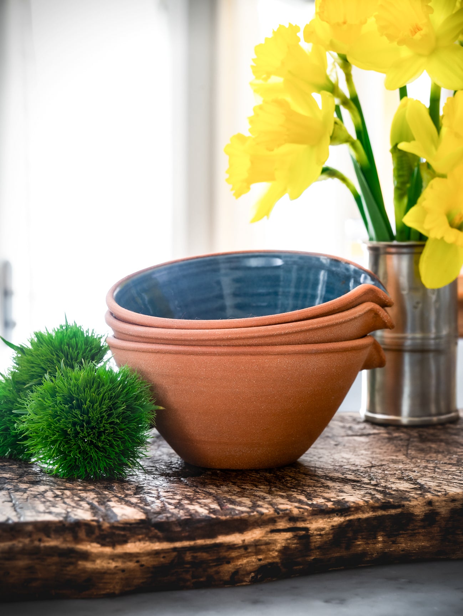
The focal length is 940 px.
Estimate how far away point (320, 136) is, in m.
0.574
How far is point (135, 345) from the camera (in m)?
0.523
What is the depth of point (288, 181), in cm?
58.5
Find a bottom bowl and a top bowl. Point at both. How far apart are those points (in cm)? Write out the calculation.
Bottom bowl: at (246, 396), depth: about 50.9 cm
Top bowl: at (242, 290), depth: about 63.3 cm
Gap across the image: about 6.0 cm
Depth gap = 63.3 - 50.9 = 12.4 cm
Straight-line distance = sqrt(gap across the image^2 + depth gap^2) = sqrt(6.0^2 + 12.4^2) = 13.8 cm
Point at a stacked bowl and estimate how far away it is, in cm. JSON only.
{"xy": [247, 349], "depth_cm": 50.1}
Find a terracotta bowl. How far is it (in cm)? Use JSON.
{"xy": [265, 334], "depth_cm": 50.0}
